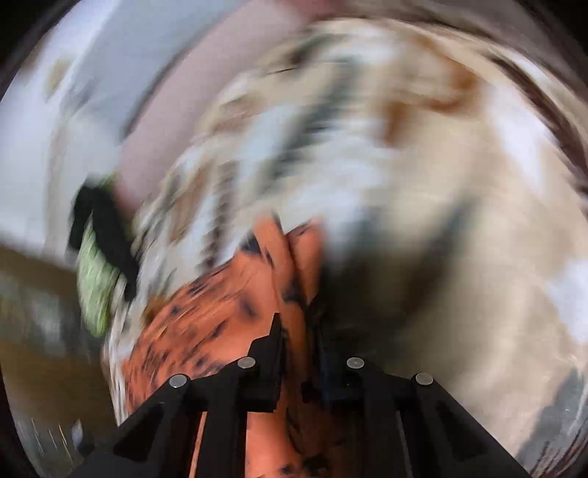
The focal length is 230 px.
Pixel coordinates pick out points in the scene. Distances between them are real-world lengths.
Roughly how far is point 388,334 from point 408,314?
14 mm

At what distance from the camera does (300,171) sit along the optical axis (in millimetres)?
178

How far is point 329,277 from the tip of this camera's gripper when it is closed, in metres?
0.031

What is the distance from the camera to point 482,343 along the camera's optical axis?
63 millimetres

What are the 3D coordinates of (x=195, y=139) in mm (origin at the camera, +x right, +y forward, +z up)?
(-212, 386, 246)

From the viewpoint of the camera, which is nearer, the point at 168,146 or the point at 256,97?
the point at 256,97

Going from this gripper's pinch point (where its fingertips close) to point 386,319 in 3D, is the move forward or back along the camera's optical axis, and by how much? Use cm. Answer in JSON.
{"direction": "back", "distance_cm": 2.7}

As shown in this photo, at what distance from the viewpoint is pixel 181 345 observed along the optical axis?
0.599 ft

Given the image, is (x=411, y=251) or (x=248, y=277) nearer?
(x=411, y=251)

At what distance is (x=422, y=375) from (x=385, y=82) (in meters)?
0.213

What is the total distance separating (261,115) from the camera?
26.4 centimetres

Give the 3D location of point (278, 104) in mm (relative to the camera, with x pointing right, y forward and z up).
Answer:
(-25, 243, 199)

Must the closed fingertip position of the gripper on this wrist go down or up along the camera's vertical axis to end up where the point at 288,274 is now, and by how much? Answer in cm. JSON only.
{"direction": "up", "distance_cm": 2.9}

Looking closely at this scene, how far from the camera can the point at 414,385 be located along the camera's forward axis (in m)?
0.063

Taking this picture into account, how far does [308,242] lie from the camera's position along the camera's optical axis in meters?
0.118

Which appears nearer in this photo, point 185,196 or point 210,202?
point 210,202

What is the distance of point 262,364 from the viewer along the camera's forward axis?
0.262 ft

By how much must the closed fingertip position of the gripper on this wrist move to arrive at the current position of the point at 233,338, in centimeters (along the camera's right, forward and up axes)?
(-4.5, 1.3, -1.7)

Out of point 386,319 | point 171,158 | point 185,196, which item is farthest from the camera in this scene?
point 171,158

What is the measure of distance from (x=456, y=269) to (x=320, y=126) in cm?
16.5

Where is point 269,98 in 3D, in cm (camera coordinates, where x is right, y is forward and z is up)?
(-4.1, 26.6, 23.1)

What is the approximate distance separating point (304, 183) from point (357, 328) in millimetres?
114

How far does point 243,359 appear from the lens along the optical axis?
80 mm

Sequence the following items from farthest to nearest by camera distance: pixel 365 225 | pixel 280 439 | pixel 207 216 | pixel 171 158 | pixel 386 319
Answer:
pixel 171 158
pixel 207 216
pixel 365 225
pixel 386 319
pixel 280 439

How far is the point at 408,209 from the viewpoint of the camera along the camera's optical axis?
103 millimetres

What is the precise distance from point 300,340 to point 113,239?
0.658 meters

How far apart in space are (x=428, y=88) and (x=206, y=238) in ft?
0.886
